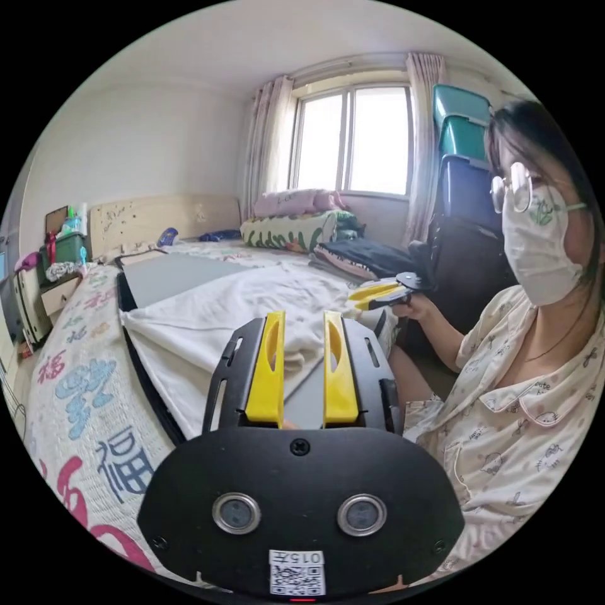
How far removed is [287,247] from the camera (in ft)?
5.090

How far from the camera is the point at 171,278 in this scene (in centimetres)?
62.9

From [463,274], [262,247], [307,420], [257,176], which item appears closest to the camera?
[307,420]

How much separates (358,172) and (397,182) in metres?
0.533

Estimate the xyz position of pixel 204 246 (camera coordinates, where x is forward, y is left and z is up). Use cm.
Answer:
(168.3, 110.9, 68.7)

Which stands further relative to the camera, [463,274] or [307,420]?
[463,274]

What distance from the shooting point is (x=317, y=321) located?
41.1 cm

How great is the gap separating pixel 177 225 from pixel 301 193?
1922 mm

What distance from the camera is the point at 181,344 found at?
28.1cm

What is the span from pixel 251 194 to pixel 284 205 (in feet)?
3.905

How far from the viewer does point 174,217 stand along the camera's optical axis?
6.336ft

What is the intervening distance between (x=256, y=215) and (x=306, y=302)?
1.852 metres

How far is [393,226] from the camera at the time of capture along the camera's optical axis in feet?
5.207

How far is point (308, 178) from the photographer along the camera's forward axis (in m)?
2.233

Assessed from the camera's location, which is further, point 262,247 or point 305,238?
point 262,247

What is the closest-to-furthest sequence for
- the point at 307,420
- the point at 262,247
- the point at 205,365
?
the point at 307,420, the point at 205,365, the point at 262,247

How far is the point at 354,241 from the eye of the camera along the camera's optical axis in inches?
42.34

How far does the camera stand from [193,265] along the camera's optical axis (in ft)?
2.795

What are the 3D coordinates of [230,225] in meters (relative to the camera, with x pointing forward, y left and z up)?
(2.763, 1.335, 1.476)

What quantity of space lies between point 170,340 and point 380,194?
2116 millimetres

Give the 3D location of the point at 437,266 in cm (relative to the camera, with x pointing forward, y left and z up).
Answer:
(90.6, -82.1, 27.1)

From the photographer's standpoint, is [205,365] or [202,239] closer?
[205,365]

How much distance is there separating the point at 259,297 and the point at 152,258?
139.5 cm
